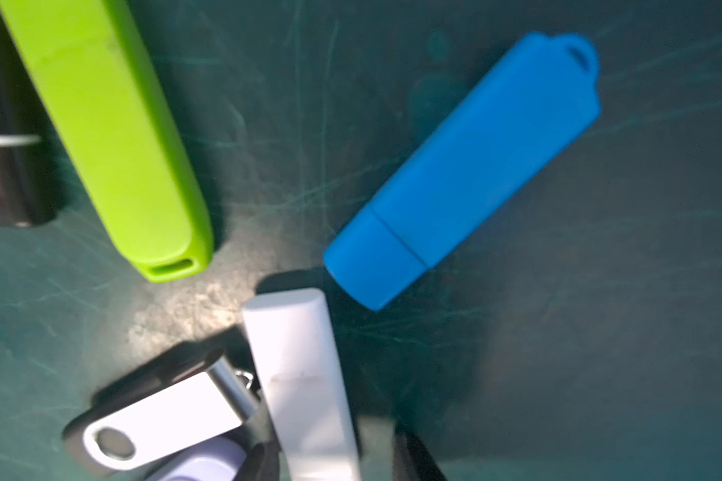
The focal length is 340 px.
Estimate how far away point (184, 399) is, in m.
0.085
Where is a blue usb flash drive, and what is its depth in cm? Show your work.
Pixel: (528, 108)
Endpoints: (434, 132), (502, 203)
Size in the image = sqrt((502 - 434)^2 + (203 - 132)^2) = 98 px
True size: about 1.7 cm
Distance = focal length * true size / size in the image = 340 * 1.7 / 98 = 5.9 cm
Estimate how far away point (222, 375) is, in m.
0.083
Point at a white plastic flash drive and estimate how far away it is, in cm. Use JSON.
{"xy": [288, 318], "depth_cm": 7.7}
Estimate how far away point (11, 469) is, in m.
0.117
